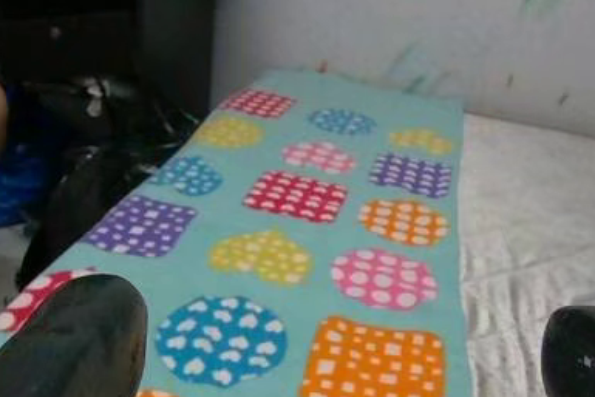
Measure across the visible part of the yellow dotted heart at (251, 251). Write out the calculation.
Actual span ~ 11.8 cm
Endpoints: (218, 243), (309, 265)
Span in the image = sqrt((309 - 218)**2 + (265 - 243)**2) = 94 px
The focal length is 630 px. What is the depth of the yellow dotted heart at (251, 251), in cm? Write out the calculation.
Depth = focal length * actual span / span in the image = 630 * 11.8 / 94 = 79.1 cm
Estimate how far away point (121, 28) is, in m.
1.111
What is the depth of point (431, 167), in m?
1.083
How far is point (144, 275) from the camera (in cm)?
70.4
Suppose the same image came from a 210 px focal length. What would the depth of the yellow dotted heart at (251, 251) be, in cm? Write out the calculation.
Depth = focal length * actual span / span in the image = 210 * 11.8 / 94 = 26.4 cm
